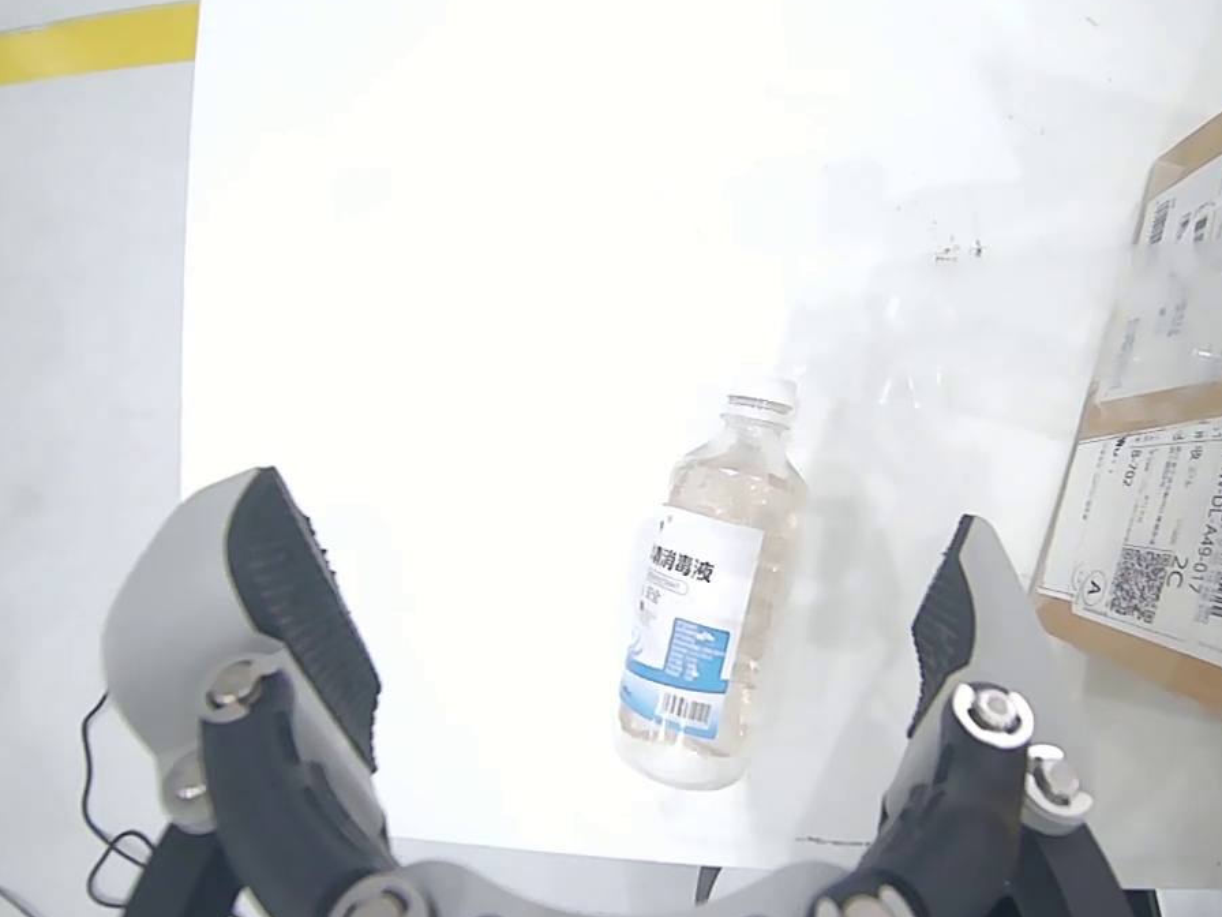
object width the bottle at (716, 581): 0.060 metres.
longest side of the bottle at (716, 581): 0.178 metres.
